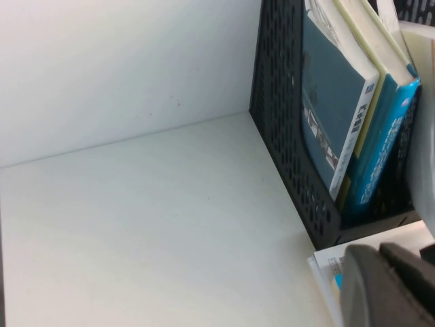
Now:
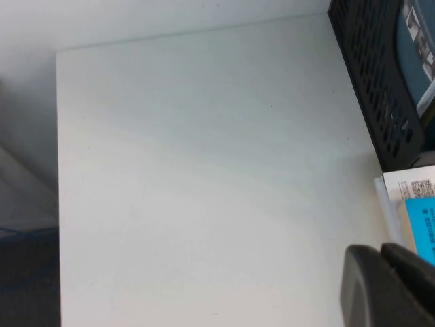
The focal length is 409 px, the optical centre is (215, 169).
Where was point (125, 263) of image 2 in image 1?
out of view
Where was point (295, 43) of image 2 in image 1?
[224, 140]
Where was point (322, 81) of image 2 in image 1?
[251, 171]
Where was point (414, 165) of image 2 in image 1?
[338, 242]
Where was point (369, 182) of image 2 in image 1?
[303, 261]
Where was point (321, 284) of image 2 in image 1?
out of view
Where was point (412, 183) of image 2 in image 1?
[340, 259]
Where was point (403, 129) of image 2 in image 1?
[323, 210]
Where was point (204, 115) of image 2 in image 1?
[146, 214]
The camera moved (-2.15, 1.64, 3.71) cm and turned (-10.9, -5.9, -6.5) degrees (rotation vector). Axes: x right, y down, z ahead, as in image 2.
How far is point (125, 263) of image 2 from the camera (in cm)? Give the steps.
Same point in image 1: out of view, so can't triangulate
Depth ≈ 45.6 cm
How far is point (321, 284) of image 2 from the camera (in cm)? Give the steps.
Same point in image 1: out of view, so can't triangulate
Depth ≈ 44.1 cm
